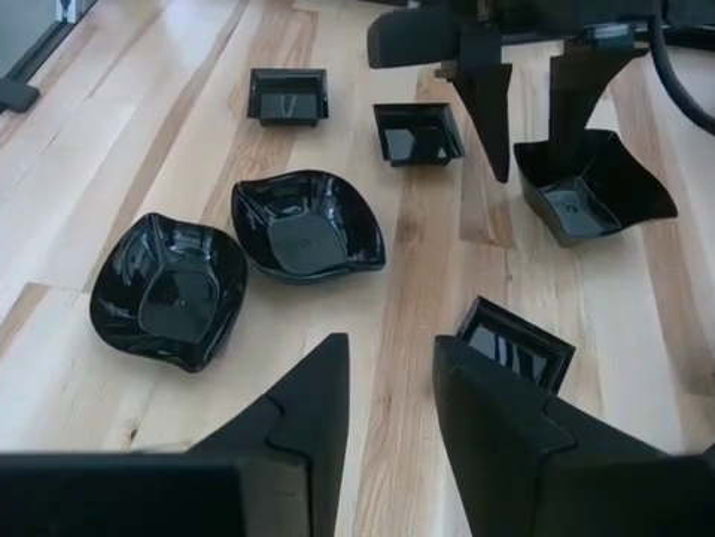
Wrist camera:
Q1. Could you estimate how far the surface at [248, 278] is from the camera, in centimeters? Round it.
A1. 31

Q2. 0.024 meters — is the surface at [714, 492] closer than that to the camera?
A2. no

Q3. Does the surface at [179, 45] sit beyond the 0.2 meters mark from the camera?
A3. yes

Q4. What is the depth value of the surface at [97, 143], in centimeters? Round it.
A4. 36

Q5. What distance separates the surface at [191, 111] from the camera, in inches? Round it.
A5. 15

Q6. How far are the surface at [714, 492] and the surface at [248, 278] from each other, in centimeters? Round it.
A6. 29

